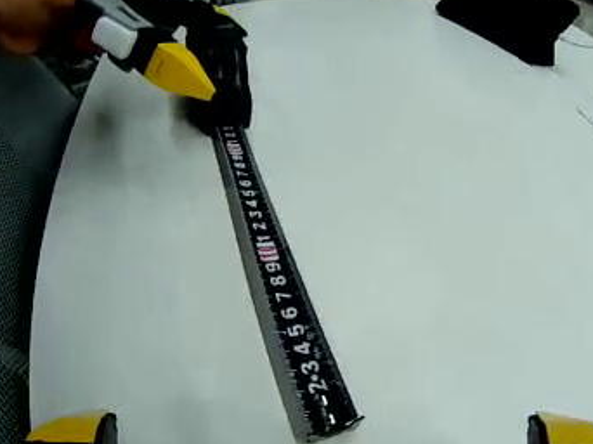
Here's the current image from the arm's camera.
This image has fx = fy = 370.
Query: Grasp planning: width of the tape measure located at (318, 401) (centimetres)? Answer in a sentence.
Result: My estimate is 3 cm.
